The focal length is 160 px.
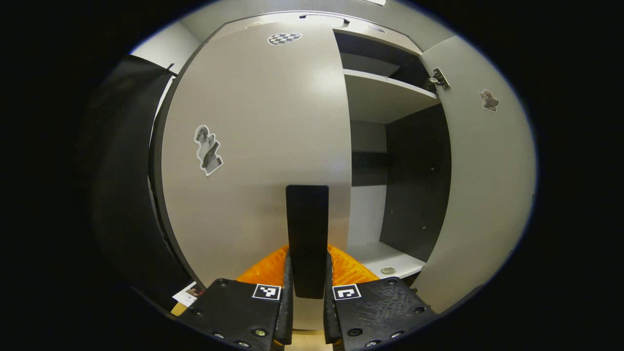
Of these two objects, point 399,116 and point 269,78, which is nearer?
point 269,78

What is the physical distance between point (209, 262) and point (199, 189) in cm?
12.6

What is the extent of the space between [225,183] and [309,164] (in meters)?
0.098

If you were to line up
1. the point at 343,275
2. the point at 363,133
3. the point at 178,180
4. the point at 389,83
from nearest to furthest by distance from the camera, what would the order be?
1. the point at 343,275
2. the point at 178,180
3. the point at 389,83
4. the point at 363,133

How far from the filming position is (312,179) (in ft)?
0.551

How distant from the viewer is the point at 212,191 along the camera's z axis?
15.7cm

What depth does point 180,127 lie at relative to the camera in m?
0.143

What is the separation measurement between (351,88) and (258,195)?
24.6 cm

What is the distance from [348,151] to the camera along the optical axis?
0.170 meters

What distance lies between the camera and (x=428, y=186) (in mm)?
274

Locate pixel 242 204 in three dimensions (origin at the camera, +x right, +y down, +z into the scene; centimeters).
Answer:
(-7.6, 3.4, 16.2)

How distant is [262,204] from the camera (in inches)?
6.48

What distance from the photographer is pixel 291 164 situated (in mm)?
165

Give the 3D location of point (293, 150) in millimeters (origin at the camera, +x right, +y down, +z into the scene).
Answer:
(-18, -33, 164)

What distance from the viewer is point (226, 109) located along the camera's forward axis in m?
0.151

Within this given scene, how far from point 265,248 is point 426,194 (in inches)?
13.36

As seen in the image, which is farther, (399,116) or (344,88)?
(399,116)
